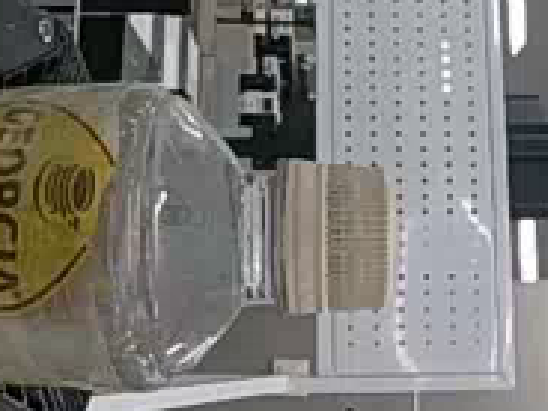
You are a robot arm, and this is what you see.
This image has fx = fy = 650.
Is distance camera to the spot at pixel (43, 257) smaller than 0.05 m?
No.

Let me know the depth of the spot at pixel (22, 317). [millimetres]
104

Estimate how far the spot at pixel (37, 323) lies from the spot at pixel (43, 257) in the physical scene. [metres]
0.011

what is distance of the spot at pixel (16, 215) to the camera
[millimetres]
103

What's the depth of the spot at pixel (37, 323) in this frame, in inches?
4.1

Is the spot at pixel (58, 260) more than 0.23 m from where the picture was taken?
No.

